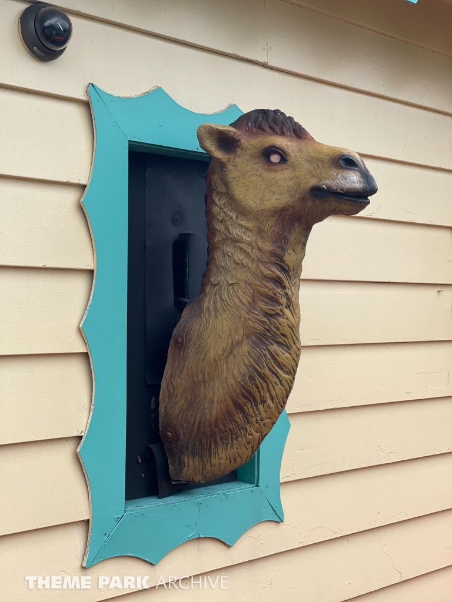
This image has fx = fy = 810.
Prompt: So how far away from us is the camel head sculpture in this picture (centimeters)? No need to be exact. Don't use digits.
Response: One hundred sixty-two centimetres

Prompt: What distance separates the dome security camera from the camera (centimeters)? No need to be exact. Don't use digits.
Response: One hundred fifty-eight centimetres

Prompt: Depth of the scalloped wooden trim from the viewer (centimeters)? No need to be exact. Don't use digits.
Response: One hundred sixty-eight centimetres

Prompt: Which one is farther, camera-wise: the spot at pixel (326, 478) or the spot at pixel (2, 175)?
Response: The spot at pixel (326, 478)

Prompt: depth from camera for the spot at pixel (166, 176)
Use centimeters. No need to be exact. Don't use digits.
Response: One hundred eighty-two centimetres

